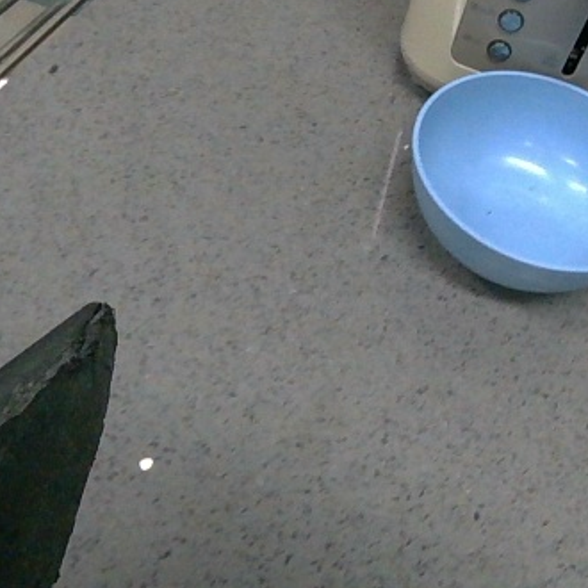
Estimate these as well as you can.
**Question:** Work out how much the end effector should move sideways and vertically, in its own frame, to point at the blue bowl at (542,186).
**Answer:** Go 11.2 centimetres to the right and 13.2 centimetres down.

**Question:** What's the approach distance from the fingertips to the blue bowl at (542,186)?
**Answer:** Looks like 28.9 centimetres.

